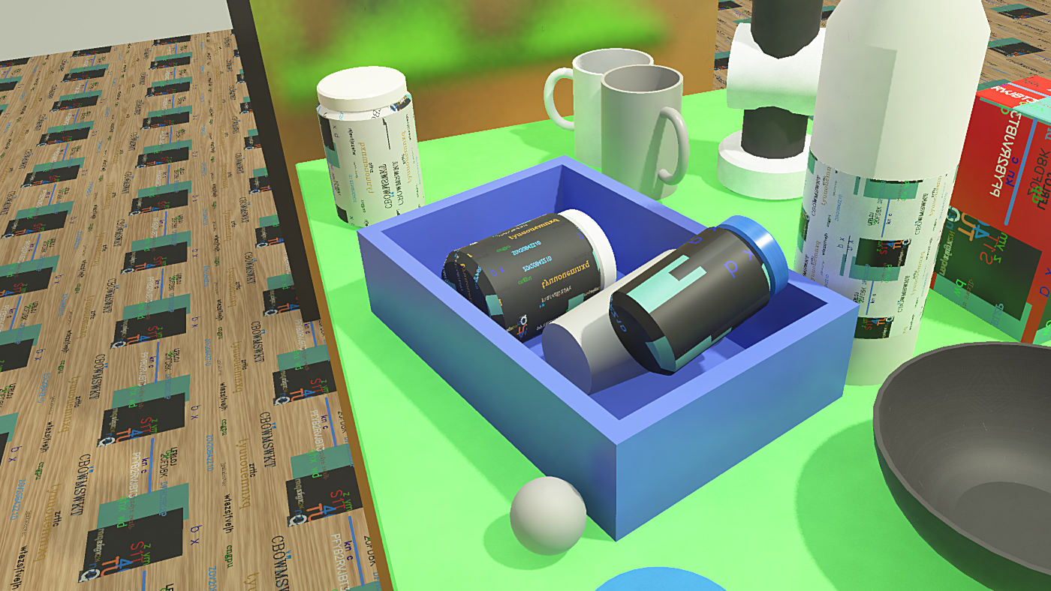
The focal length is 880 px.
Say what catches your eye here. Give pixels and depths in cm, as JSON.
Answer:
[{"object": "ball", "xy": [548, 516], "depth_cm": 46.8}, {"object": "mug", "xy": [644, 129], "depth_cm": 79.5}]

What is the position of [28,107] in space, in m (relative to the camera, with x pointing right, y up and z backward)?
(-2.205, 0.834, -3.891)

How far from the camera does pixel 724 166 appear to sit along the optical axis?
83.8 centimetres

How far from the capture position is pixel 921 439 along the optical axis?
51.9 cm

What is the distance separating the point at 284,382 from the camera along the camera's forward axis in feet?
7.101

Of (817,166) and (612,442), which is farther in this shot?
(817,166)

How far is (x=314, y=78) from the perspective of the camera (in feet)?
3.388

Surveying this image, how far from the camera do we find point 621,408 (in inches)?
23.15

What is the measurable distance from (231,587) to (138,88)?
3.053 m

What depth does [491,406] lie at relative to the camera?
0.575m

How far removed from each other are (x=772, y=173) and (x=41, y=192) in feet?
10.075

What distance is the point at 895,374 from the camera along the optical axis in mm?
504

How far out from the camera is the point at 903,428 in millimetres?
513

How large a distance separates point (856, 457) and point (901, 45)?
24.6 cm

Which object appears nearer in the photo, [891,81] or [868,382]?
[891,81]

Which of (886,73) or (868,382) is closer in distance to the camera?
(886,73)

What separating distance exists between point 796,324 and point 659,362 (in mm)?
91

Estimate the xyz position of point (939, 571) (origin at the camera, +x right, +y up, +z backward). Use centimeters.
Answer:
(22.2, -14.8, -47.0)
